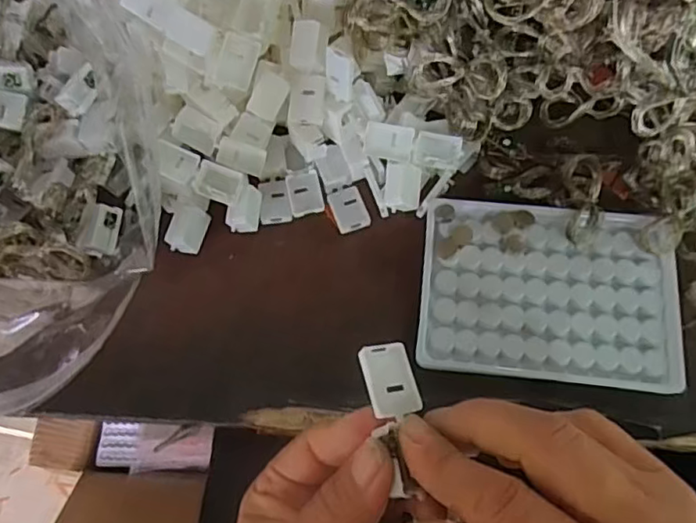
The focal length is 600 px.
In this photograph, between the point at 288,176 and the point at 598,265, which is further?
the point at 288,176

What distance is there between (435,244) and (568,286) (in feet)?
0.238

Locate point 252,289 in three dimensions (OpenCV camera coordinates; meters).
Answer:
(-0.056, 0.016, 0.350)

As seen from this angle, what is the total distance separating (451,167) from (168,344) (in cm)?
18.9

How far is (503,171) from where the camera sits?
1.146ft

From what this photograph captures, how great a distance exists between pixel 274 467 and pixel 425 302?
0.115 meters

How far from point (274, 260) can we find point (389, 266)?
0.068 metres

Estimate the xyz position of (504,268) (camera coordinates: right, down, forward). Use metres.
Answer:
(0.083, 0.004, 0.321)

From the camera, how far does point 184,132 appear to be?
1.138ft

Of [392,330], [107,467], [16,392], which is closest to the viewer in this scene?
[16,392]

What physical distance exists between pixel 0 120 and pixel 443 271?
248 mm

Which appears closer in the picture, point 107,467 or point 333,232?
point 333,232

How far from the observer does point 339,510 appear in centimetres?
21.3

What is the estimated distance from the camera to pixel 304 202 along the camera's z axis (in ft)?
1.164

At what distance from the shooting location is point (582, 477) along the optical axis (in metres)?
0.182

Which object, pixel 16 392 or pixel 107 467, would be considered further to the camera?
pixel 107 467

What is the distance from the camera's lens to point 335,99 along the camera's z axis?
341 mm

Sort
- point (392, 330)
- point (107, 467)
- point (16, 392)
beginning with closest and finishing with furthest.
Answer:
point (16, 392) < point (392, 330) < point (107, 467)

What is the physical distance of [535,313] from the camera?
310 mm

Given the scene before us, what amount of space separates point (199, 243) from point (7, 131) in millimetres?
116

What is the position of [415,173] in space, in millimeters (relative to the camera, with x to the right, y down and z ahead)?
(38, -50, 339)

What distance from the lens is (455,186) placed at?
36.0cm

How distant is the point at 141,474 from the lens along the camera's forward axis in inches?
31.88
